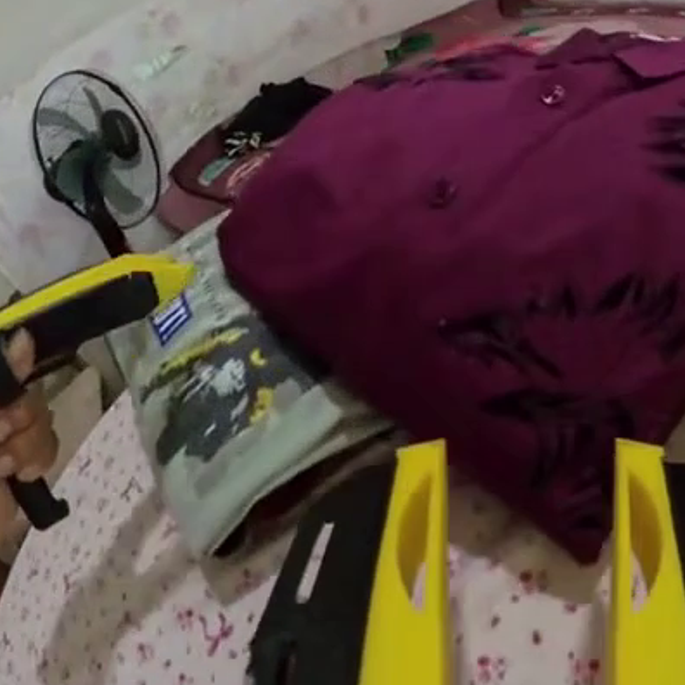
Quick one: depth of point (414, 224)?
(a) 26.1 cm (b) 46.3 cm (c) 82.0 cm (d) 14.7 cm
a
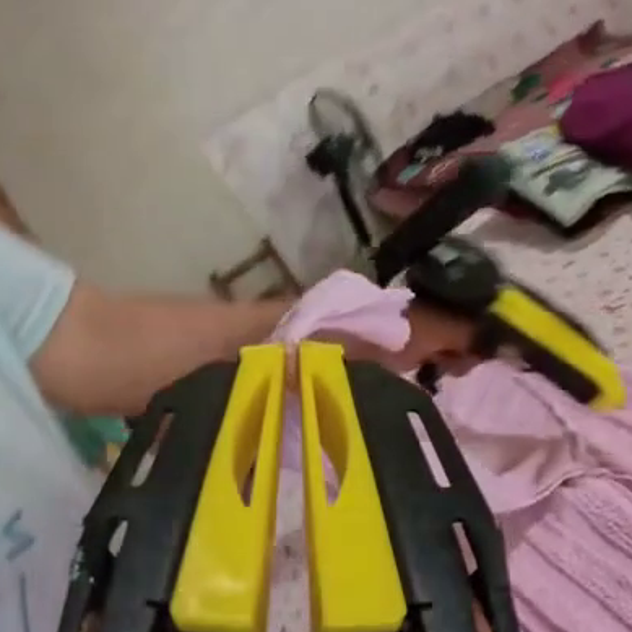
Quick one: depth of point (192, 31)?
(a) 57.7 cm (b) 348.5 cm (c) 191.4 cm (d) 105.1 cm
c
